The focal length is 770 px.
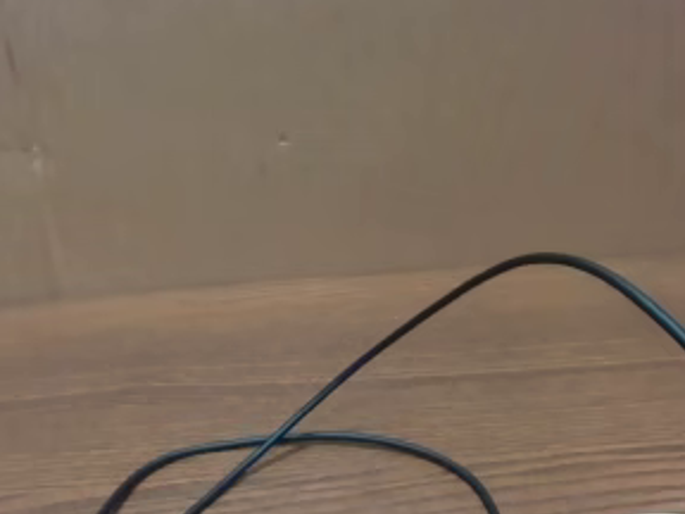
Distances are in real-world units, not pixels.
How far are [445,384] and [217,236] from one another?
0.786 feet

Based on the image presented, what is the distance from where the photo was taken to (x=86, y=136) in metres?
0.584

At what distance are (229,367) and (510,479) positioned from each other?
0.657 ft

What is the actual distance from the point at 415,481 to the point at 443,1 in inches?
13.85

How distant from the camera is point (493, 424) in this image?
0.433 metres

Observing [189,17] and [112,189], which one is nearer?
[189,17]

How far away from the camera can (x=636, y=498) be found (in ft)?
1.220

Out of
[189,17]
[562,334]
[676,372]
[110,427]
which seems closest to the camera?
[110,427]

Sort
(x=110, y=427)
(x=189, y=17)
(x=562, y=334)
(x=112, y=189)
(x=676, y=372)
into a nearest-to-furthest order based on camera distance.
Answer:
(x=110, y=427) < (x=676, y=372) < (x=562, y=334) < (x=189, y=17) < (x=112, y=189)

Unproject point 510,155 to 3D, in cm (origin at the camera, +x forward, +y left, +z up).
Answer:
(61.9, -13.0, 7.8)

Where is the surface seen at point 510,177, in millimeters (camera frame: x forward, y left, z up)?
(625, -131, 62)

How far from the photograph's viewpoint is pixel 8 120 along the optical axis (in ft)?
1.886

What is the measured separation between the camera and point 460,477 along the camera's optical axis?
0.391 metres

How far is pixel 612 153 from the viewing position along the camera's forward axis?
2.052 feet

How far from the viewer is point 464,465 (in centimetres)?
40.2

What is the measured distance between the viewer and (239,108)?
1.927ft

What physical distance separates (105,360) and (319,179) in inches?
8.50

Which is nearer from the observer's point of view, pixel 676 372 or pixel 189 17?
pixel 676 372

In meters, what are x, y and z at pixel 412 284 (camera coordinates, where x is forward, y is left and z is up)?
(0.614, -0.054, -0.022)

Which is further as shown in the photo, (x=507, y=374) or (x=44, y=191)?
(x=44, y=191)

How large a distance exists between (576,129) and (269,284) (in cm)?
26.9

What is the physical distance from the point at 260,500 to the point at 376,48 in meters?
0.347

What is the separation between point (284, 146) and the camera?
0.601 meters
